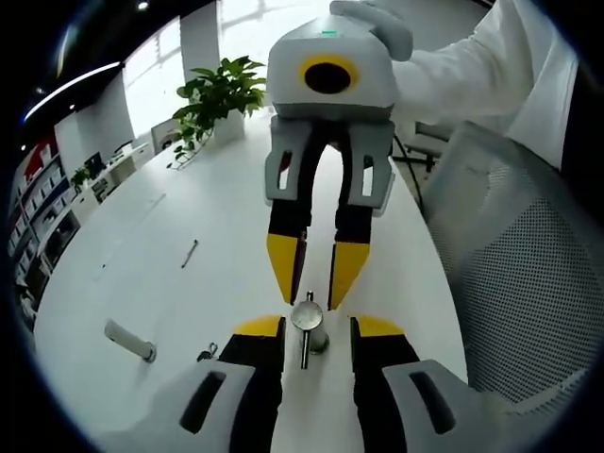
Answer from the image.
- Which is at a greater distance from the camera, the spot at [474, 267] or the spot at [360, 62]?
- It's the spot at [474, 267].
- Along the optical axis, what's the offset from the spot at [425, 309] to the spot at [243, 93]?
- 430 mm, approximately.
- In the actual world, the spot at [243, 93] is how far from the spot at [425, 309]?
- Straight line: 832 mm.
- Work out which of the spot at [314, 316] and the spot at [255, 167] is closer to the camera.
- the spot at [314, 316]
